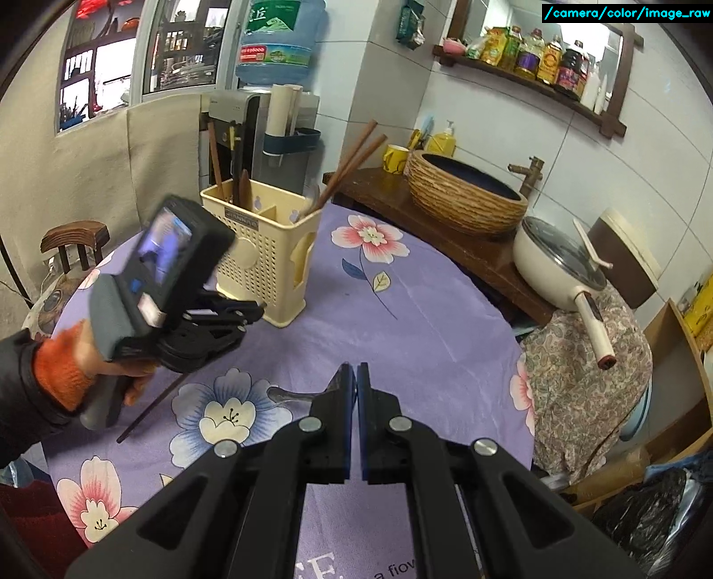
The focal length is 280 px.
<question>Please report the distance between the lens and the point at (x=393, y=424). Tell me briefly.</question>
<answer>The point at (x=393, y=424) is at a depth of 79 mm.</answer>
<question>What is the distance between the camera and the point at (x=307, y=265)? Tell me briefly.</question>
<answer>The point at (x=307, y=265) lies at roughly 332 mm from the camera.</answer>
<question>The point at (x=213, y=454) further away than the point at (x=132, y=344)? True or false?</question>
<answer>False</answer>
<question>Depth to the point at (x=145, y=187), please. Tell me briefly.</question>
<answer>The point at (x=145, y=187) has a depth from the camera of 758 mm.</answer>
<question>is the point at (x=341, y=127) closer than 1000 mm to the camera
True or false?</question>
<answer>True</answer>
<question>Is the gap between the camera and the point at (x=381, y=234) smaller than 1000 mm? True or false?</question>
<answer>True</answer>
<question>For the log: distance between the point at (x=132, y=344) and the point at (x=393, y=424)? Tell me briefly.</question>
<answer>The 3D distance between the point at (x=132, y=344) and the point at (x=393, y=424) comes to 161 mm.</answer>
